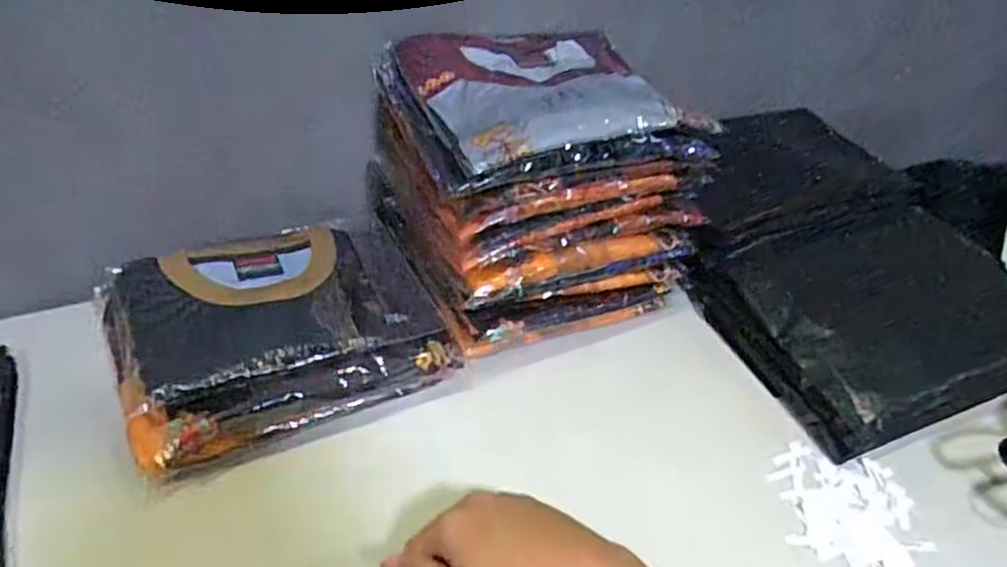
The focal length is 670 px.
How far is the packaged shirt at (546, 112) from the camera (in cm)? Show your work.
Endpoints: (425, 163), (718, 123)
Real size ≈ 26.5 cm
Size in the image = √((718 - 425)² + (163 - 123)²) = 296 px
Distance = focal length · real size / size in the image = 670 · 26.5 / 296 = 60.0 cm
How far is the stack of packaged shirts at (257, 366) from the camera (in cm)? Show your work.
Endpoints: (116, 383), (432, 303)
Real size ≈ 28.8 cm
Size in the image = √((432 - 116)² + (383 - 303)²) = 326 px
Distance = focal length · real size / size in the image = 670 · 28.8 / 326 = 59.2 cm
